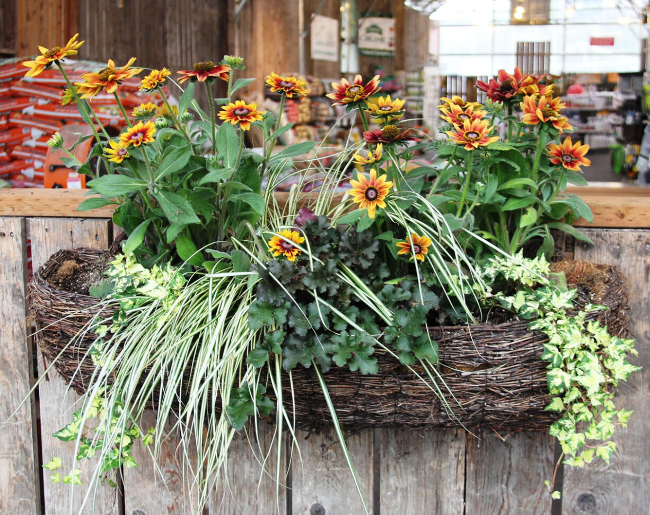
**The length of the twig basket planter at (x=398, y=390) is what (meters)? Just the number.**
0.87

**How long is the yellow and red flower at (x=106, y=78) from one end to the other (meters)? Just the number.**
0.10

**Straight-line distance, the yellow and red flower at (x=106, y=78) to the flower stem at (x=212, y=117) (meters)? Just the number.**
0.17

